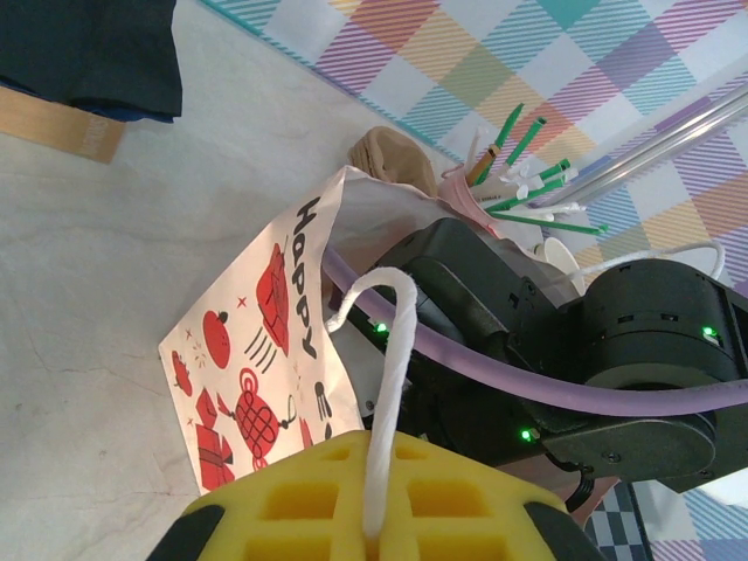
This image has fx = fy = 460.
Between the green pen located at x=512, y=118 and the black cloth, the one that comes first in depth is the black cloth.
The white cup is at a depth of 23.0 inches.
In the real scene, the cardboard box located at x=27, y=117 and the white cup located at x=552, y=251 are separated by 21.9 inches, point to point.
